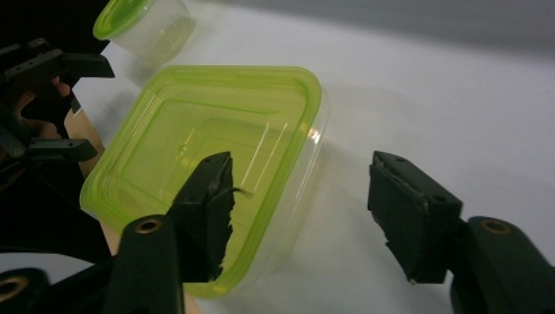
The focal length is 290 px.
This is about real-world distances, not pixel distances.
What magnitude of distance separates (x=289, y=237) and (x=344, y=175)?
1.82 inches

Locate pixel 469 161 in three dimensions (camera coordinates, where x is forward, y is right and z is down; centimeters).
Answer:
(13.2, 9.0, 0.2)

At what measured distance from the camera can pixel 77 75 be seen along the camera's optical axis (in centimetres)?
27.4

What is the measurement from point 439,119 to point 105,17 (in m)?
0.34

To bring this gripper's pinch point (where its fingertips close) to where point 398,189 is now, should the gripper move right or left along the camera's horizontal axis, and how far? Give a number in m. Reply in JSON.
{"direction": "right", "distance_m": 0.026}

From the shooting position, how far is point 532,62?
13.6 cm

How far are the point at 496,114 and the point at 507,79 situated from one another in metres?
0.02

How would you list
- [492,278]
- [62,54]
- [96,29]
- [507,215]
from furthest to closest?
[96,29] → [62,54] → [507,215] → [492,278]

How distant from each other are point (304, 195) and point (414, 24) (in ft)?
0.42

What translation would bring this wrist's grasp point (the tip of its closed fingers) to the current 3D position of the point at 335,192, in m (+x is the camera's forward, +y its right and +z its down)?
(0.045, 0.024, 0.014)

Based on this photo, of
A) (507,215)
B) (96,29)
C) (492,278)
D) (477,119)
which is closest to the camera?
(492,278)

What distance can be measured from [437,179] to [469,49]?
0.08m

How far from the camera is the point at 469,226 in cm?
6.6

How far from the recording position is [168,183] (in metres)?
0.22

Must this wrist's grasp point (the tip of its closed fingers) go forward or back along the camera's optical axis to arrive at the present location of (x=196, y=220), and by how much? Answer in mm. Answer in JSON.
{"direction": "back", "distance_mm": 42}

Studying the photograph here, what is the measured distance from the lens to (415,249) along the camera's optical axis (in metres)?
0.07

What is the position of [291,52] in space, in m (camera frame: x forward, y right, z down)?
(0.225, 0.011, -0.082)

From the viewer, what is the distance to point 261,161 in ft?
0.63

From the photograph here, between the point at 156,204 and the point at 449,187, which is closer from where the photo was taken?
the point at 449,187

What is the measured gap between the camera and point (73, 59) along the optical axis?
0.26 metres

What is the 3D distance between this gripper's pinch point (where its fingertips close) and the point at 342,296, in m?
0.07

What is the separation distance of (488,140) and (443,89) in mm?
36

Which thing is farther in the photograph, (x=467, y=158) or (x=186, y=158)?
(x=186, y=158)

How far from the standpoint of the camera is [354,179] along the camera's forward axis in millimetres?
155

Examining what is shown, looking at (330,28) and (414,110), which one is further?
(330,28)

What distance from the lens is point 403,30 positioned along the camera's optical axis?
0.18 meters

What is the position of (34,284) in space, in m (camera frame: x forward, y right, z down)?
(0.052, -0.045, 0.024)
